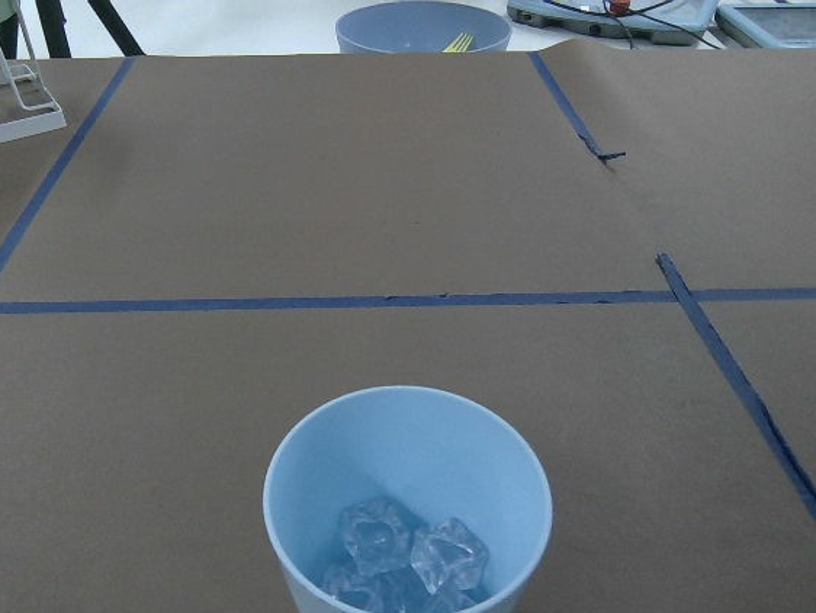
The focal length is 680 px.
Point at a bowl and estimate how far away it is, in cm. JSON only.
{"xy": [388, 28], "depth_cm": 82.2}
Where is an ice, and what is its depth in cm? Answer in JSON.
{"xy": [446, 552], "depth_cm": 22.8}
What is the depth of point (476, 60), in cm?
65.7
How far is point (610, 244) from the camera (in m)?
0.42
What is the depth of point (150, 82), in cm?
62.6
